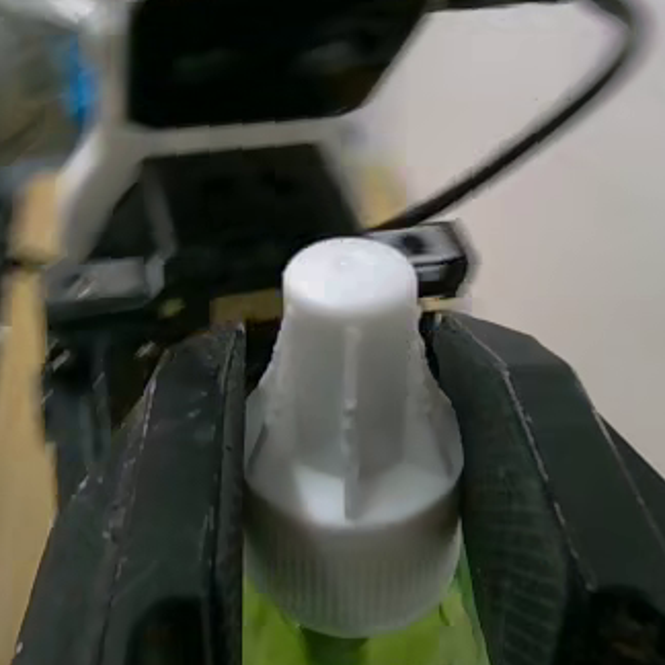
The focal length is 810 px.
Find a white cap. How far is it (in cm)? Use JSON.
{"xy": [354, 448], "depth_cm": 8.2}
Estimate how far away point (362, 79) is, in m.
0.130
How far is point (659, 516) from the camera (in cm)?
6.4
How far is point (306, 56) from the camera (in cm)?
12.0
